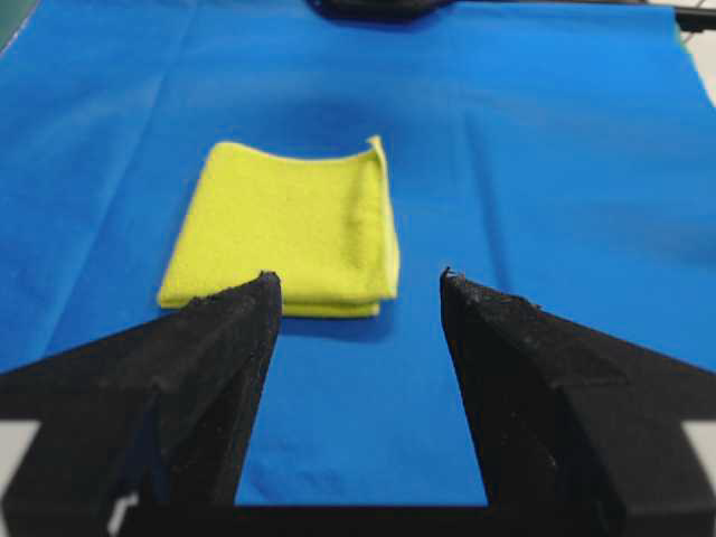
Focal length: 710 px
Q1. What's the 3D distance pixel 261,255 to the towel located at 294,231?
A1. ~3.1 centimetres

Q2. What's the 3D distance pixel 301,68 to pixel 633,227?
A2. ~33.1 centimetres

Q3. What's the 3D distance pixel 388,40 to pixel 273,436?
A3. ~45.5 centimetres

Q4. What's the 3D distance pixel 219,191 to pixel 217,103?
A4. ~14.6 centimetres

Q5. camera distance: pixel 388,40 less than the towel located at 294,231? Write 1 for yes and 0 for no.
A5. 0

